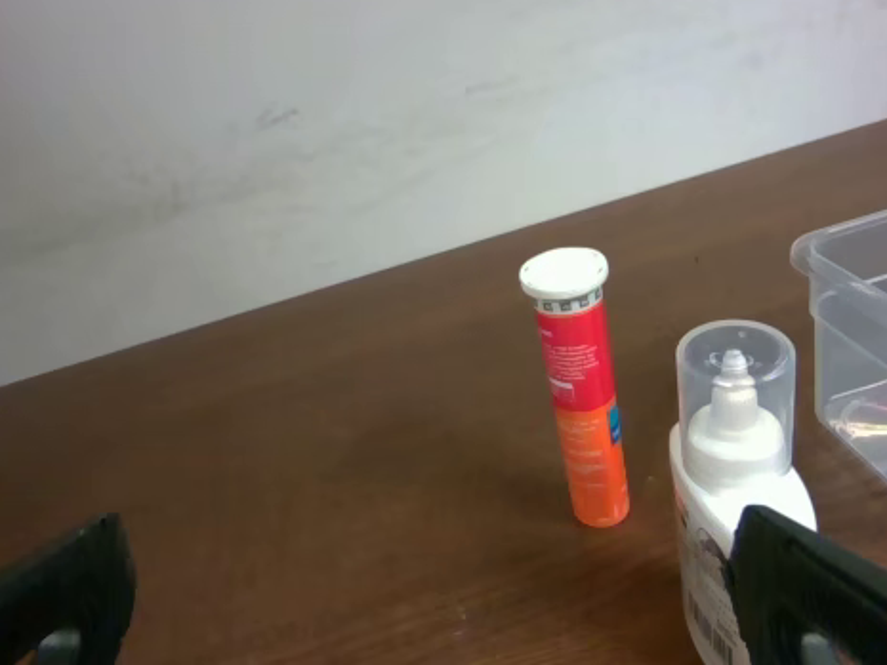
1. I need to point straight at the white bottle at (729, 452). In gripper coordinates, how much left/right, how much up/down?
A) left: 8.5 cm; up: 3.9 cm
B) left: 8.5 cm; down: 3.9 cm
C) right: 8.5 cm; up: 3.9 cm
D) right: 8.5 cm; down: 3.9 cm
D
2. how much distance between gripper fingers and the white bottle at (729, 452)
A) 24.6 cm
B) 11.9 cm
B
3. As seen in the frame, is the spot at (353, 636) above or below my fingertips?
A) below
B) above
A
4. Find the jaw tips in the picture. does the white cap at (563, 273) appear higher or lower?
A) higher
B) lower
A
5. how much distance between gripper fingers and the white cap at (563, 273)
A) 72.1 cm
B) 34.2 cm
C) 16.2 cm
C
